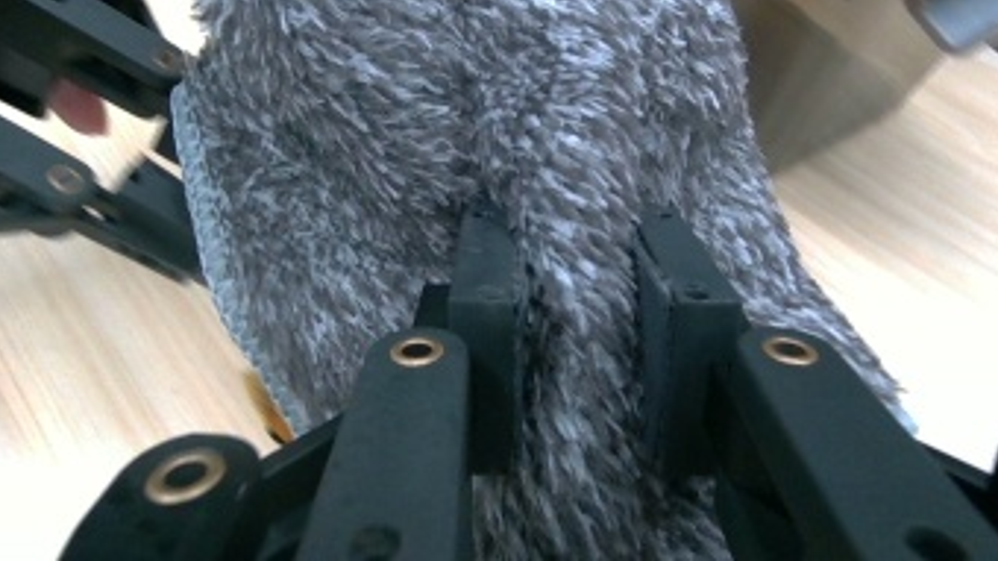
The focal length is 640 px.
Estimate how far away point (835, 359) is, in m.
0.07
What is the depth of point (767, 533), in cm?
6.4
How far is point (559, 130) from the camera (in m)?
0.09
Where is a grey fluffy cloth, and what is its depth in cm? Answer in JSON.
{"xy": [465, 7], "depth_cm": 10.1}
